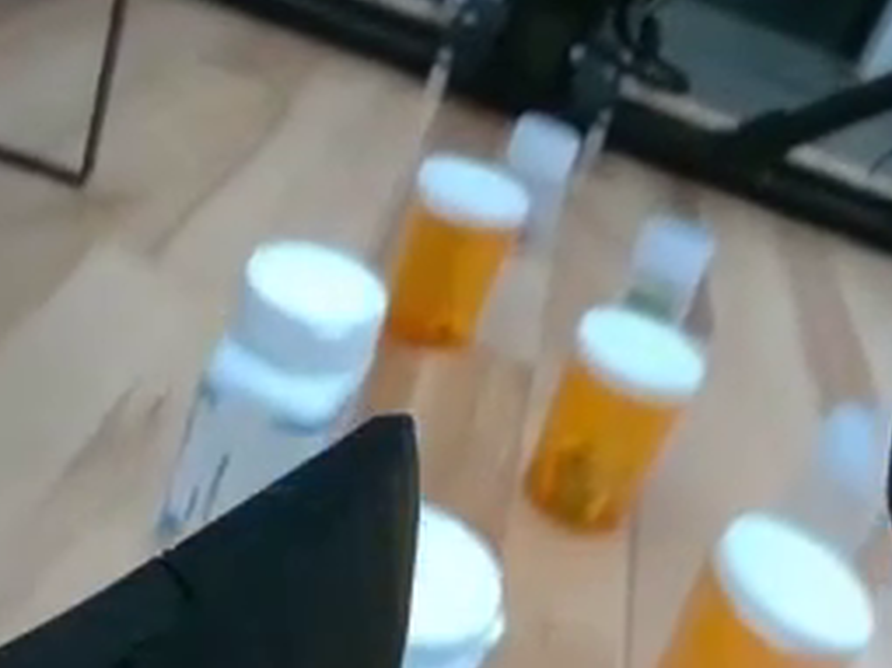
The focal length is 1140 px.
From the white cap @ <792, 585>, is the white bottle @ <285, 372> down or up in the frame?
Up.
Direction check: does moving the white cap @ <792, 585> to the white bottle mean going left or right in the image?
Left.
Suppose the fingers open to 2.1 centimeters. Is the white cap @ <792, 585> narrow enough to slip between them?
No.
